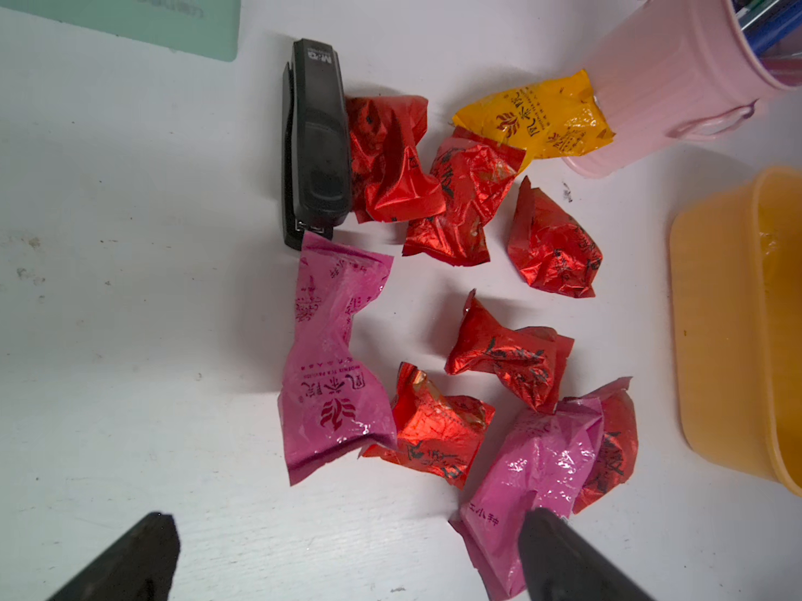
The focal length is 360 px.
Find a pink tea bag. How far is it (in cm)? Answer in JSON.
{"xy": [333, 360], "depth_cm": 16.1}
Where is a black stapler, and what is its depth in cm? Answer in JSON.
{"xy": [315, 140], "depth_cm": 18.7}
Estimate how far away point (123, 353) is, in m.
0.19
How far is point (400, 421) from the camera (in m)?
0.19
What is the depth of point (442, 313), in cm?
25.2
